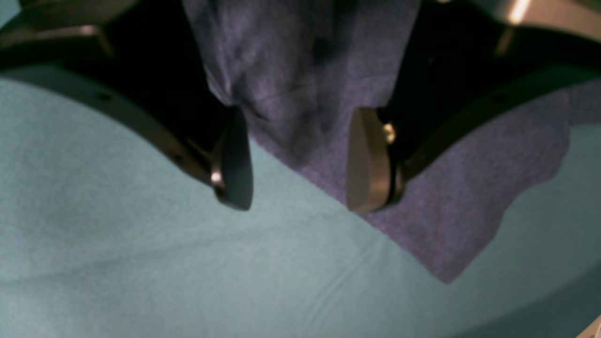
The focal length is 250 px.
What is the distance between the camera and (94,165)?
0.447 feet

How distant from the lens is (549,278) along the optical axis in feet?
0.80

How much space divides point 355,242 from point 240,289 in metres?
0.09

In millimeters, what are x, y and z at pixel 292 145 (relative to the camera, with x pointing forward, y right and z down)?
(159, -5, -15)

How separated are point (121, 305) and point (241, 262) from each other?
0.238 ft

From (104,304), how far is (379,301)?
0.614 feet

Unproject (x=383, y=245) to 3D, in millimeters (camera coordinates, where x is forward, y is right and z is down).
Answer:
(192, 63, 59)

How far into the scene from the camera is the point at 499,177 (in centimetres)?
20.0

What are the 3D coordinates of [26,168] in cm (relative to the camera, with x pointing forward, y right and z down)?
(12.8, -14.2, 0.0)

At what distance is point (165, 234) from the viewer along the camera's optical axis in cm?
15.2

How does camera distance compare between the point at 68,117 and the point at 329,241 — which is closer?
the point at 68,117

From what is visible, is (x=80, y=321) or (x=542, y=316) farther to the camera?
(x=542, y=316)

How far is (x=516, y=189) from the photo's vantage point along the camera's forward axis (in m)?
0.21

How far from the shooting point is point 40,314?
0.463 ft

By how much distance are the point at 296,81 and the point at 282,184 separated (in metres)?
0.07

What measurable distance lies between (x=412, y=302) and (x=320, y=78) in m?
0.19

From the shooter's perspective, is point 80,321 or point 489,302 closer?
point 80,321

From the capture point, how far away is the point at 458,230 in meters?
0.19

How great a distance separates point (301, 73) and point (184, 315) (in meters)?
0.17

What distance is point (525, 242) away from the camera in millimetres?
226

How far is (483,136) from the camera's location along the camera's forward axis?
193 mm
